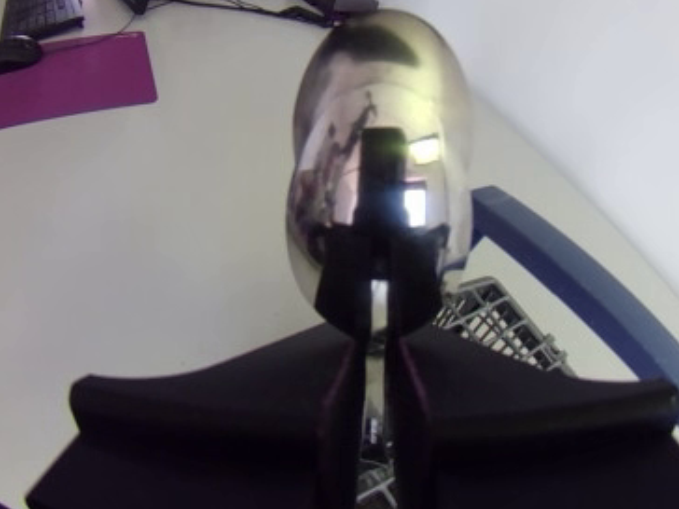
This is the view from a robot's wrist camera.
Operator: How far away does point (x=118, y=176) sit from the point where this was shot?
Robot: 0.380 metres.
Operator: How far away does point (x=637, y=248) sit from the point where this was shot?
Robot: 0.513 metres.
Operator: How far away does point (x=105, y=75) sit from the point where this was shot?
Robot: 0.486 metres.
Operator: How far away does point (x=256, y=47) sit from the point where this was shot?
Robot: 0.634 metres.
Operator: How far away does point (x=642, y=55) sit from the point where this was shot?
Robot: 0.431 metres.
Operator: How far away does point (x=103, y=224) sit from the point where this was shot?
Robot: 0.339 metres.
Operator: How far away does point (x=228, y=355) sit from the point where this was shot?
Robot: 0.295 metres.
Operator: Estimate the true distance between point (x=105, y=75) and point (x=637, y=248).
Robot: 0.802 metres.
